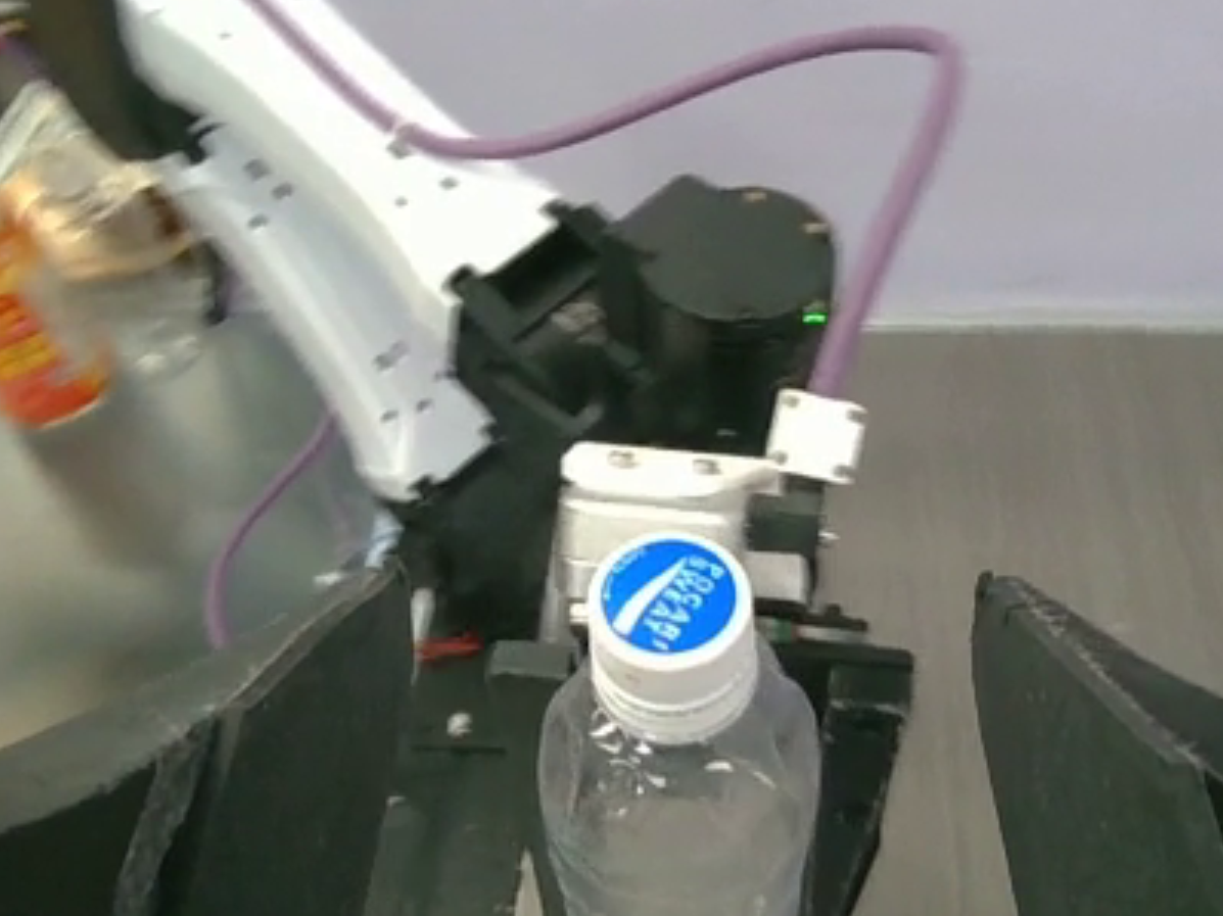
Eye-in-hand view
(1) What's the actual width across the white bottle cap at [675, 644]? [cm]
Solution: about 2.9 cm
